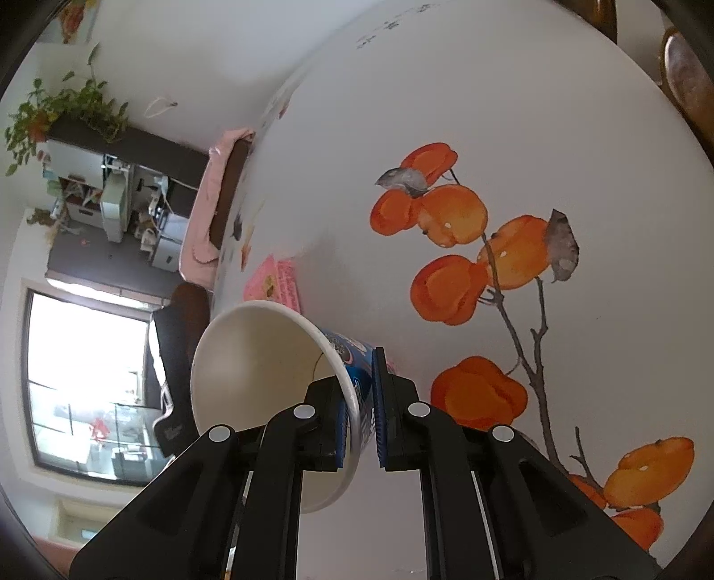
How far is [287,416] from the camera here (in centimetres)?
7.4

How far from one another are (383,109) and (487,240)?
0.228 metres

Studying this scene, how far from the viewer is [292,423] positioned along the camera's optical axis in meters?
0.071

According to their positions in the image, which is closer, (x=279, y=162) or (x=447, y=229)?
(x=447, y=229)

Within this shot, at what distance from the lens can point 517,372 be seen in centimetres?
13.9

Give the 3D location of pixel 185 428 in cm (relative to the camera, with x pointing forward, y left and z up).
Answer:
(18.5, 15.5, -12.4)

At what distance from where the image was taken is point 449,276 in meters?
0.187

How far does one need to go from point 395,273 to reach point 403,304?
0.028 m

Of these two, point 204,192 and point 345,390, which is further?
point 204,192

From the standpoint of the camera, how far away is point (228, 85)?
0.705 m

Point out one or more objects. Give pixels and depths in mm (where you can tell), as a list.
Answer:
- blue Oreo paper cup (268, 384): 137 mm
- table (513, 89): 168 mm
- plant (67, 112)
- window (85, 388)

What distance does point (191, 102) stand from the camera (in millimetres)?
734

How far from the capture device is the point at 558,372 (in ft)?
0.400

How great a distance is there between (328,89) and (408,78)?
226mm

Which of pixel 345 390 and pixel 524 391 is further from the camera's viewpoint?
pixel 524 391

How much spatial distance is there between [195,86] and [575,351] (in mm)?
1209

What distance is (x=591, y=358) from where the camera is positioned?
0.360 feet

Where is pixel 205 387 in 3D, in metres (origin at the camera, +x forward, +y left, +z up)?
(0.119, 0.080, -0.051)
